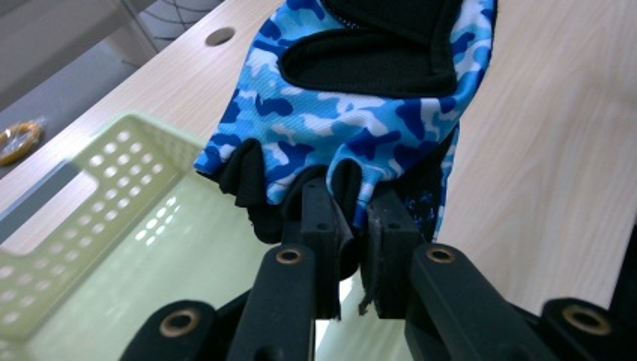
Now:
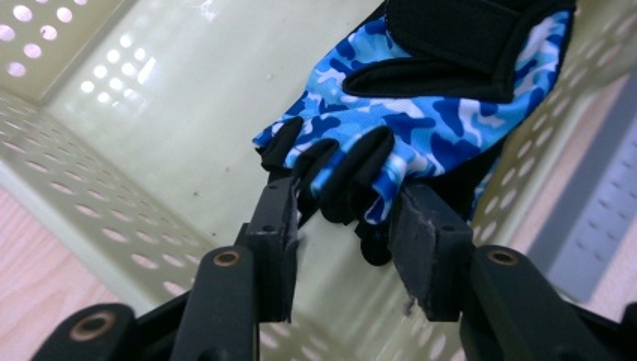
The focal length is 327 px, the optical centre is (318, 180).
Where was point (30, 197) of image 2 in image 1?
out of view
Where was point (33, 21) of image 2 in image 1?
[34, 279]
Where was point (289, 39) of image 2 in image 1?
[216, 284]
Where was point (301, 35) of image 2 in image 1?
[225, 280]
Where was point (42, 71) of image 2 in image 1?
[33, 311]
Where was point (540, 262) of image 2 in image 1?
on the gripper
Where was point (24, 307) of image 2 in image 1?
out of view
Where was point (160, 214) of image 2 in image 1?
out of view
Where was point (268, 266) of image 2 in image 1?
on the gripper
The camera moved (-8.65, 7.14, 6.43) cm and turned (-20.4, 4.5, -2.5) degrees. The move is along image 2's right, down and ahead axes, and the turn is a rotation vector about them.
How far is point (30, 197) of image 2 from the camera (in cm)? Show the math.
Match in image 1: out of view, so can't triangulate
Depth by eye ≈ 10.4 cm
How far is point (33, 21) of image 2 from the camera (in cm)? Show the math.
Match in image 1: (34, 279)
Lens distortion: small
With the camera's turn undone = (34, 279) rotated by (20.4, -4.5, 2.5) degrees = (-4, 149)
Shift in y = 149 - 21 = 128 px
Pixels from centre = 149 - 180 = -31 px
Depth = (focal length × move down - pixels from centre × move ahead) / shift = (327 × 7.14 - (-31) × 6.43) / 128 = (2334.78 - (-199.33)) / 128 = 2534.11 / 128 = 19.8 cm
